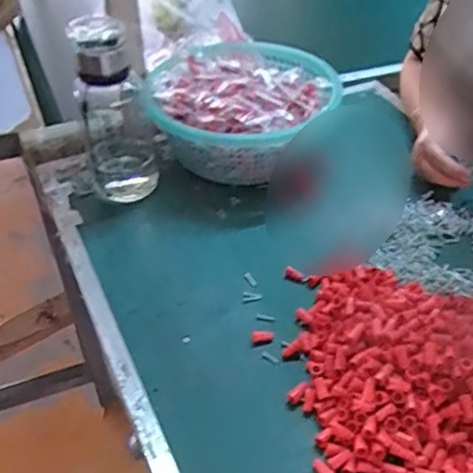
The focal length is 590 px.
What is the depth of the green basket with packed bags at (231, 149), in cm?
89.1
